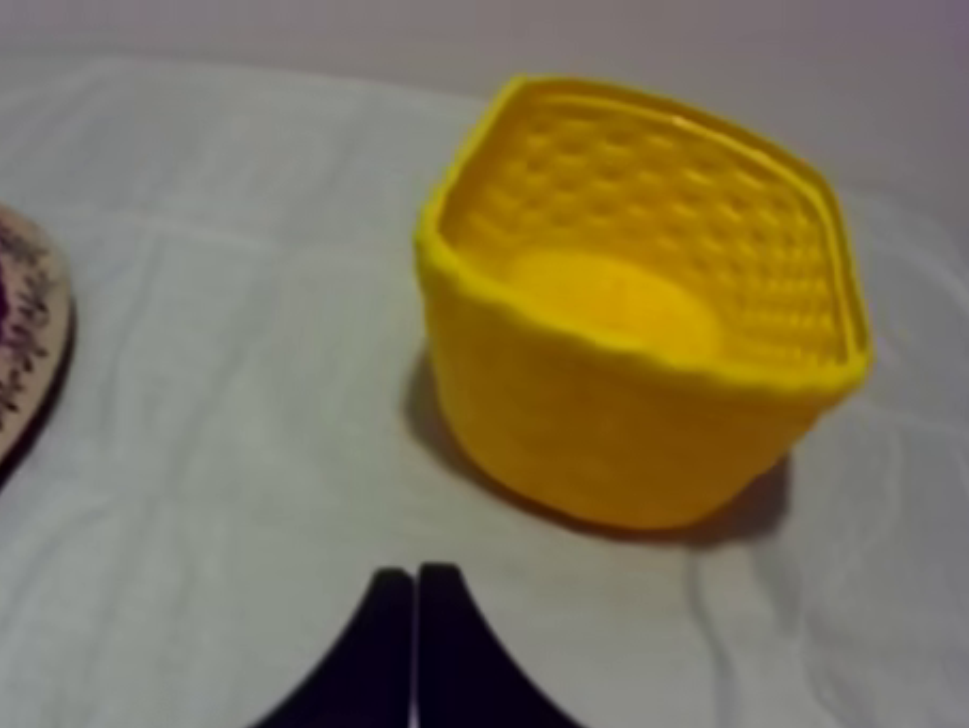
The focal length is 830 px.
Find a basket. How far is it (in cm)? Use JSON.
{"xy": [726, 295], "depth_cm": 44.1}
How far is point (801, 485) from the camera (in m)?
0.373
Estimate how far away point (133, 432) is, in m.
0.343
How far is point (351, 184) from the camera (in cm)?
49.9
